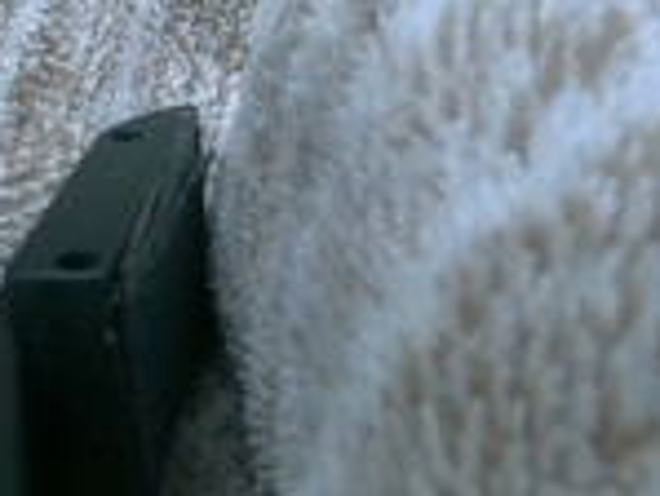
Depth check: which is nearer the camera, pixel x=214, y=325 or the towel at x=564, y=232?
the towel at x=564, y=232
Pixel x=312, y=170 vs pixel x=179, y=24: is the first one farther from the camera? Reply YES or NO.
NO
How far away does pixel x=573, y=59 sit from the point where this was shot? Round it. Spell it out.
seven centimetres
